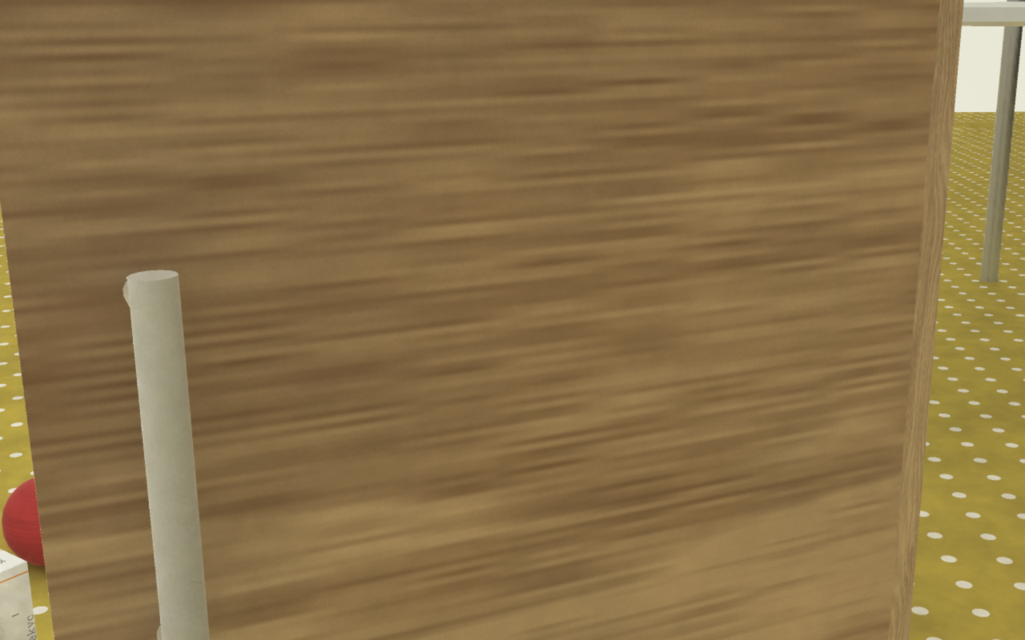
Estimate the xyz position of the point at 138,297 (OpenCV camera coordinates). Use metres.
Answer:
(-0.082, -0.005, 0.258)

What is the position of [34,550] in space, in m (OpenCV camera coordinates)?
(-0.398, 0.192, 0.980)

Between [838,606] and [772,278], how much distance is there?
0.416 ft

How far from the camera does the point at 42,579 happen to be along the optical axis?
990 mm

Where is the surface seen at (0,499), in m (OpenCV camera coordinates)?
(-0.501, 0.176, 1.153)

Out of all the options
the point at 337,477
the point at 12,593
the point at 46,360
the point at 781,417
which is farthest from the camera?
the point at 12,593

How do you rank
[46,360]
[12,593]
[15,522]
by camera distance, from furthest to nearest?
[15,522]
[12,593]
[46,360]

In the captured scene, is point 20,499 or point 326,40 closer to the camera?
point 326,40

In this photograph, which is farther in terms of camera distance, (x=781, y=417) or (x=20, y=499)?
(x=20, y=499)

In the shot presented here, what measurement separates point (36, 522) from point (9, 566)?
120 mm

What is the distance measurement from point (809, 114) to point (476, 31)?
11.3 centimetres

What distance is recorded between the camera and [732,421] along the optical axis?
14.79 inches

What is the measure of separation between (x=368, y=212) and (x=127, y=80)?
0.068m

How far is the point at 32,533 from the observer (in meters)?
0.975

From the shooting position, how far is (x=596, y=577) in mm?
368

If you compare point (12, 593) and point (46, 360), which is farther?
point (12, 593)

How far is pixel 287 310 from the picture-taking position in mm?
307

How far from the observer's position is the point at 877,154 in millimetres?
375

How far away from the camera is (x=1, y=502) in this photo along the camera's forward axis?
3.765 feet

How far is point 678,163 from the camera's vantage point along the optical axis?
0.345 m

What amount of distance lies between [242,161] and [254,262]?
0.026 meters

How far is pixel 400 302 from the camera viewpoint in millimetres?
320

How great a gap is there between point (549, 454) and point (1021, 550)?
81.7 cm
